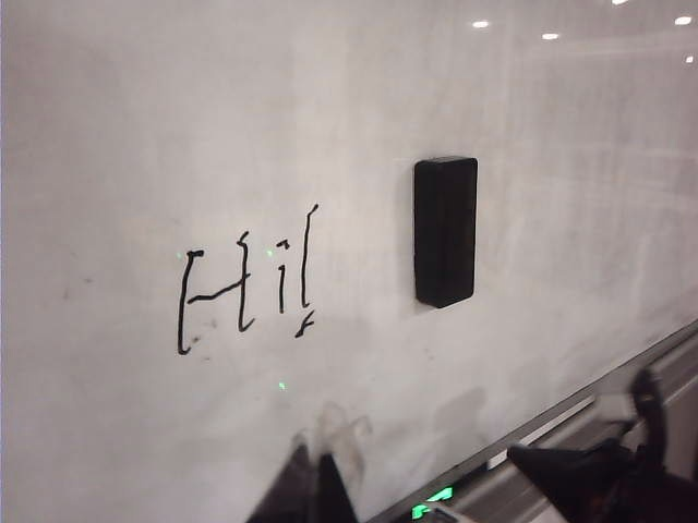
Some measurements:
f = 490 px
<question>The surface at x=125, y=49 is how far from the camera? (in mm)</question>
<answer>260 mm</answer>
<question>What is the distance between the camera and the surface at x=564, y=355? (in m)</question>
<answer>0.640 m</answer>
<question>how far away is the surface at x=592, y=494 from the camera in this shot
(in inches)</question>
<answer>14.6 in</answer>
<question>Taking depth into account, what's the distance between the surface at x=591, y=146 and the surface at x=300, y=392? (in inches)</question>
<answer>17.0 in</answer>
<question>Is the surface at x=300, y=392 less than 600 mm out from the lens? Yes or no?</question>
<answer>yes</answer>
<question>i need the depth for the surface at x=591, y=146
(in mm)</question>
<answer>570 mm</answer>
